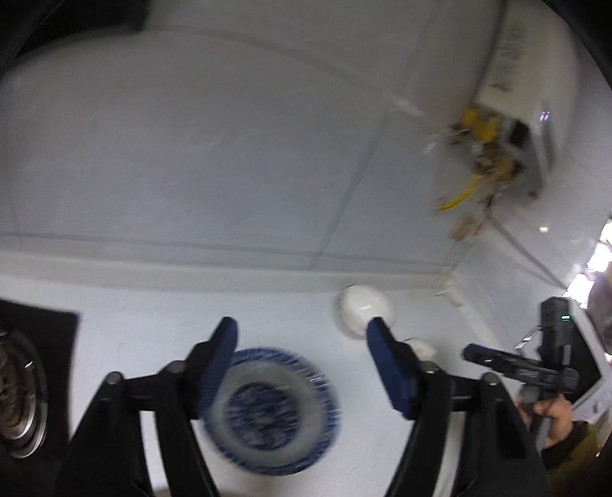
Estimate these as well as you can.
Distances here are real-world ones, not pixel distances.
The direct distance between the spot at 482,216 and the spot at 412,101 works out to 50 centimetres.
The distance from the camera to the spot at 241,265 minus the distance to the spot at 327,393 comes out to 12 centimetres.
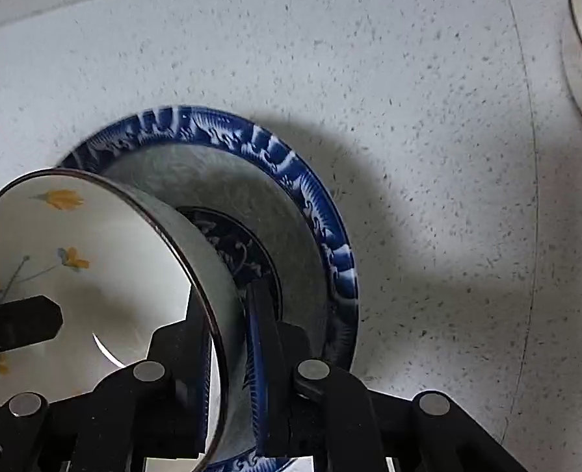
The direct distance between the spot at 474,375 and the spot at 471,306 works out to 4 centimetres.
